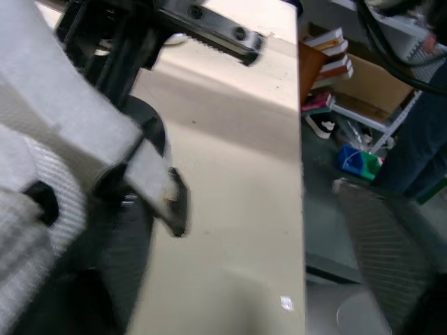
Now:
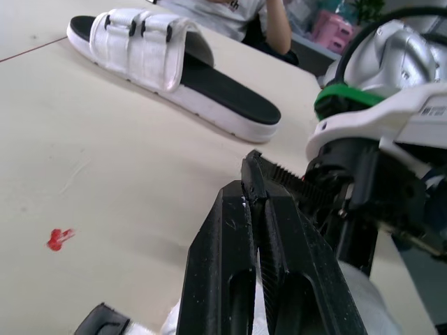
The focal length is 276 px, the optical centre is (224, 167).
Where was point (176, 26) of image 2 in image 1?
out of view
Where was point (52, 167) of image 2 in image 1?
out of view
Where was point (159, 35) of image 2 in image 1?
out of view
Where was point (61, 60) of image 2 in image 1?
out of view
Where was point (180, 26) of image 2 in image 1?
out of view
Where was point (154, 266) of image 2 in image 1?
out of view
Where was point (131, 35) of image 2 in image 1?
out of view
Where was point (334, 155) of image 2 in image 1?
out of view
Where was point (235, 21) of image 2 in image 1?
out of view
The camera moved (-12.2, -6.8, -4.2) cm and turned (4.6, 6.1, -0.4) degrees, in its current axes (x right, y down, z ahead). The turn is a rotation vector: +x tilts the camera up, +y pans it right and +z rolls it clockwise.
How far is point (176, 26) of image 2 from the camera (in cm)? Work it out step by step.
Match in image 1: out of view, so can't triangulate
Estimated depth ≈ 26.4 cm
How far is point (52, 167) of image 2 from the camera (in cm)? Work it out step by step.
Match in image 1: out of view, so can't triangulate
Estimated depth ≈ 17.7 cm
